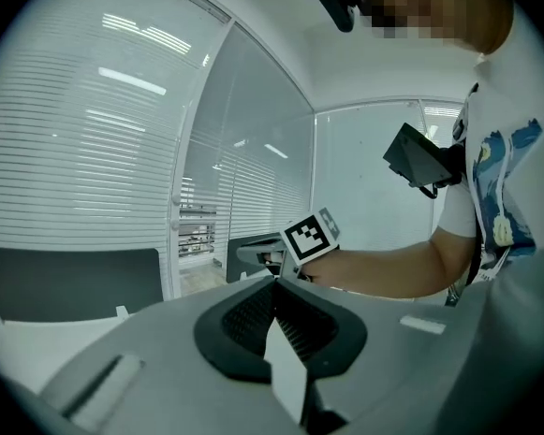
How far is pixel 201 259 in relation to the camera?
1.861ft

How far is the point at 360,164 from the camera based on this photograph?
1.099 m

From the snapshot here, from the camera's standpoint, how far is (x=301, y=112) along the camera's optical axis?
113.0cm

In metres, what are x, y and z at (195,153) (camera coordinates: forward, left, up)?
(0.506, 0.316, 0.258)

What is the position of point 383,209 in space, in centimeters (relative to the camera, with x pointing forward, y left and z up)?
(100.5, -93.7, 6.0)

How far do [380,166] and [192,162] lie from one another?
1.377 meters

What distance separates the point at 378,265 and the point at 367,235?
1.098 m

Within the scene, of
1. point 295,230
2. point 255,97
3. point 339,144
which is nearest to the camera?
point 295,230

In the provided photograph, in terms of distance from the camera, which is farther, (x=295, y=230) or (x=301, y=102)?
(x=301, y=102)

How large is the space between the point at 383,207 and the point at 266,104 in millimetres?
1206

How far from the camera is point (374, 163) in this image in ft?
3.382

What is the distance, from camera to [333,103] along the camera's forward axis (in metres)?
1.167

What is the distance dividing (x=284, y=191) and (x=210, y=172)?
0.581 meters

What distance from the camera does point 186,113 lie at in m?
0.435

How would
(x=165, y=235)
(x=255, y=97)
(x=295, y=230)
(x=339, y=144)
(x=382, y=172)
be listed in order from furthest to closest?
(x=339, y=144)
(x=382, y=172)
(x=255, y=97)
(x=165, y=235)
(x=295, y=230)

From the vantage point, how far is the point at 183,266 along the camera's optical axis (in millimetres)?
503

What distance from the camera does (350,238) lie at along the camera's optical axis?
117.2 centimetres

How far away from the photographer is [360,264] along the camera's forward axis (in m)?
0.205

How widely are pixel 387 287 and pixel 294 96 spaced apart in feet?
4.747

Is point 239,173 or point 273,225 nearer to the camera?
point 239,173

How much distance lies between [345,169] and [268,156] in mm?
787

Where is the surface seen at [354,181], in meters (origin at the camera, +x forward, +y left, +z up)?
(1.143, -0.746, 0.325)

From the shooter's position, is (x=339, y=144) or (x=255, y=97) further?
(x=339, y=144)
